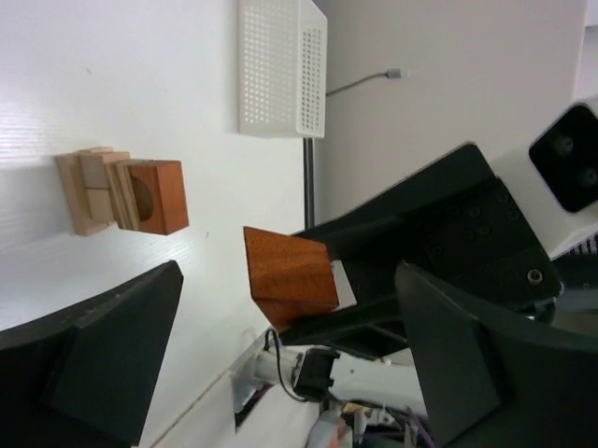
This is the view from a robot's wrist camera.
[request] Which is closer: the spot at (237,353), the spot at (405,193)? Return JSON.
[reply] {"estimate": "spot at (405,193)"}
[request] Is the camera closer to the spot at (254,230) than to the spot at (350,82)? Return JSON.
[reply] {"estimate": true}
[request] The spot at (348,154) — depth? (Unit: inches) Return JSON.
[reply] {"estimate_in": 39.4}
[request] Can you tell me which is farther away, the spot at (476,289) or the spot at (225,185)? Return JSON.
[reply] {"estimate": "spot at (225,185)"}
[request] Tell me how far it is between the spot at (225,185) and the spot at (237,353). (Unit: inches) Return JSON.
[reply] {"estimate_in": 11.4}
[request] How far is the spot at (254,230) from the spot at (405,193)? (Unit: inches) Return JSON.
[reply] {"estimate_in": 3.3}
